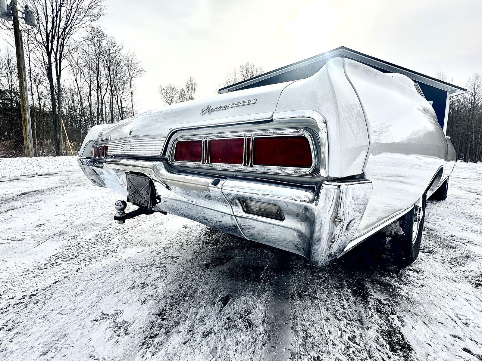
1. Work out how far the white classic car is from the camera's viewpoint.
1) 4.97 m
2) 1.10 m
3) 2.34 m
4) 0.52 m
3
